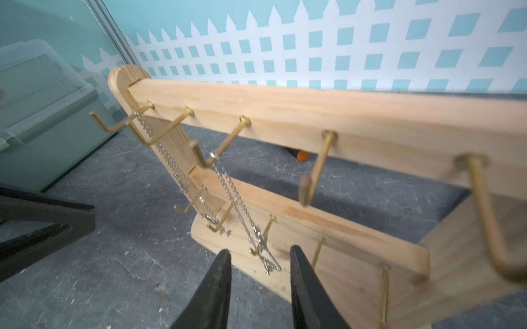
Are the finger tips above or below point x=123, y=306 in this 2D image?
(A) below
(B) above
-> B
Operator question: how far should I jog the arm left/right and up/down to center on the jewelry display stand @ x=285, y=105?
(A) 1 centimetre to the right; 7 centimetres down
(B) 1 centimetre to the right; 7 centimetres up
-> B
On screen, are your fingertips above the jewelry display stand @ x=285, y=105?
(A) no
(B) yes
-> A
